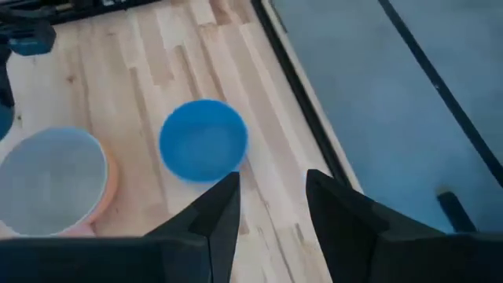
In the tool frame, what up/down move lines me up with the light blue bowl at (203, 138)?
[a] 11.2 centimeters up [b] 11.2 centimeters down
[b]
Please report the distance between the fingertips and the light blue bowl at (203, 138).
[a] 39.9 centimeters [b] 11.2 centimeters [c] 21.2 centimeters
[a]
